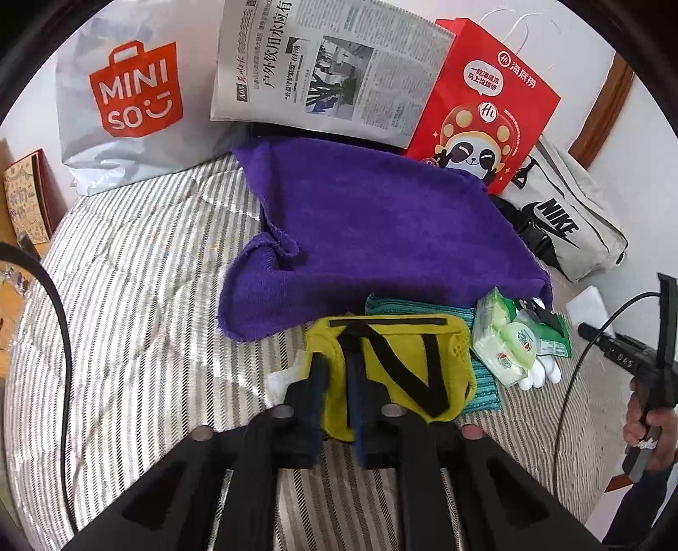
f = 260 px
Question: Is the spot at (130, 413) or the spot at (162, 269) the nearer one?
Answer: the spot at (130, 413)

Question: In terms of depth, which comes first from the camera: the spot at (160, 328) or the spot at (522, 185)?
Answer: the spot at (160, 328)

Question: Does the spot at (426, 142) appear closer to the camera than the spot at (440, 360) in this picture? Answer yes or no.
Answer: no

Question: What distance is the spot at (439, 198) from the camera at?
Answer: 33.4cm

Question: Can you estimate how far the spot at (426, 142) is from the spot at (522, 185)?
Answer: 21.8cm

